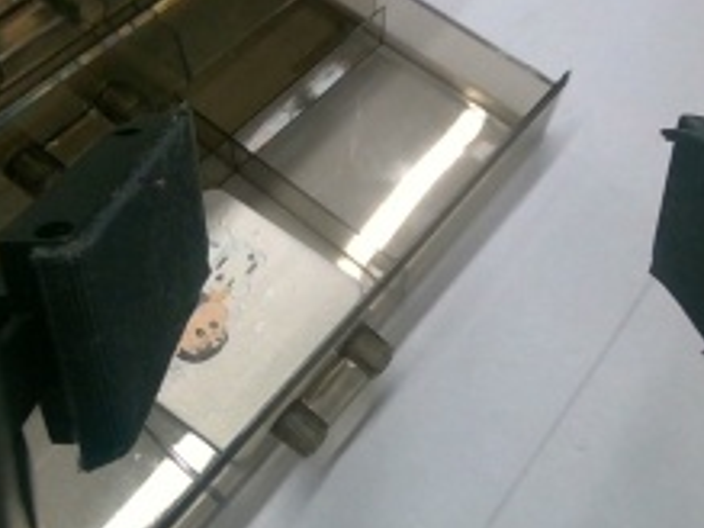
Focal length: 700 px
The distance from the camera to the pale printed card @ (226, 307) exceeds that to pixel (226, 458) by 1.6 inches.
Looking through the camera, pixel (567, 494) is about 6.9 inches away.
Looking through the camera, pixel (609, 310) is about 7.8 inches away.
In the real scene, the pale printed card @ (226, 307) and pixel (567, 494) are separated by 4.0 inches, point to point.
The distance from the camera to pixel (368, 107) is 9.1 inches.
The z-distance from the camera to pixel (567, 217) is 8.4 inches.
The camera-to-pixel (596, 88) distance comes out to 9.4 inches.
